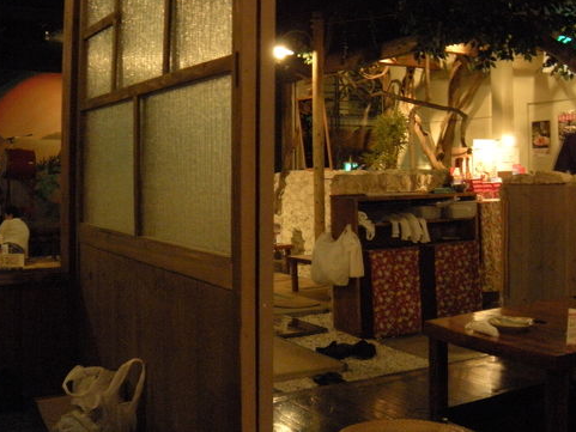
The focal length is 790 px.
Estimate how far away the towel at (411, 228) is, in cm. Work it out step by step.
Edges: (408, 213), (416, 243)
Actual size ≈ 21.2 cm
Apparent size = sqrt((416 - 408)^2 + (243 - 213)^2) = 31 px
Depth = focal length * actual size / apparent size = 790 * 21.2 / 31 = 540.3 cm
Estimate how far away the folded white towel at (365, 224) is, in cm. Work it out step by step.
Edges: (358, 211), (373, 239)
Actual size ≈ 21.4 cm
Apparent size = sqrt((373 - 358)^2 + (239 - 211)^2) = 32 px
Depth = focal length * actual size / apparent size = 790 * 21.4 / 32 = 528.3 cm
